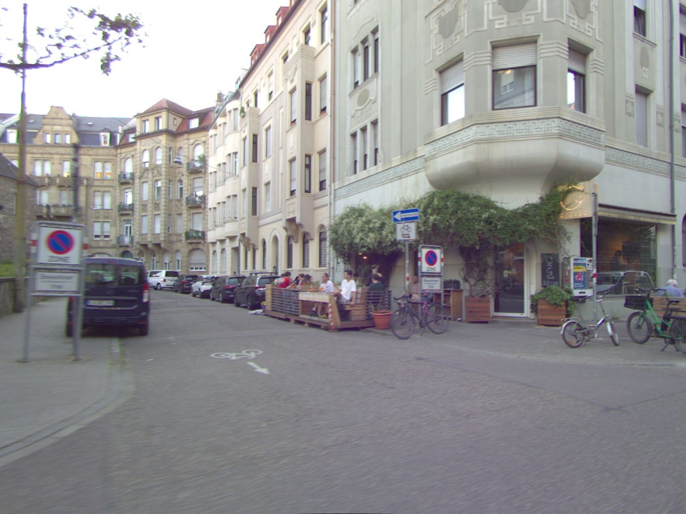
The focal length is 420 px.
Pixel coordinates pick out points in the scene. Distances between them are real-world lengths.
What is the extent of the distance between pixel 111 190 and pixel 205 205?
16.0m

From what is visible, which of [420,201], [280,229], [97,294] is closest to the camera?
[97,294]

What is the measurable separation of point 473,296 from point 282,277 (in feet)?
22.0

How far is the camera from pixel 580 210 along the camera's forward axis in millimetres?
10601

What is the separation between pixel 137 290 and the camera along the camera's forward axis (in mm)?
9794

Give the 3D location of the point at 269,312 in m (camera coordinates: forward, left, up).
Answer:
(14.97, 2.58, -1.90)

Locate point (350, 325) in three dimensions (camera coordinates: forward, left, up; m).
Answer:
(11.49, -0.21, -1.80)

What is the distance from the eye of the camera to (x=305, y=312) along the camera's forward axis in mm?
12255

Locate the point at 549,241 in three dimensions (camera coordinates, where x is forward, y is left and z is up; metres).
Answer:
(11.21, -5.52, 0.40)

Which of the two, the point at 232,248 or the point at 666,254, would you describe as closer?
the point at 666,254

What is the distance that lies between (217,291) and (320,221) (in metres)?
7.46

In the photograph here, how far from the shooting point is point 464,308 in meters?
11.6

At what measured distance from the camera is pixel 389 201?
15.4m

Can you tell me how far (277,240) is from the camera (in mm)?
26232

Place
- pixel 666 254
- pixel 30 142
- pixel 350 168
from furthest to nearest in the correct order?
pixel 30 142 > pixel 350 168 > pixel 666 254

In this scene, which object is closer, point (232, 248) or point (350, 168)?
point (350, 168)

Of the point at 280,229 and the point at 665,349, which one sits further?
the point at 280,229

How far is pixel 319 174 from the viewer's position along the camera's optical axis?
851 inches

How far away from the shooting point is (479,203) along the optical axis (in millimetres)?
11168

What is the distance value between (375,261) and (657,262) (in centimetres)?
989

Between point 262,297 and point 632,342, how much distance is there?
12.9 metres

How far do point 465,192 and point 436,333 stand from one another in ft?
13.3

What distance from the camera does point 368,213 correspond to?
1500cm
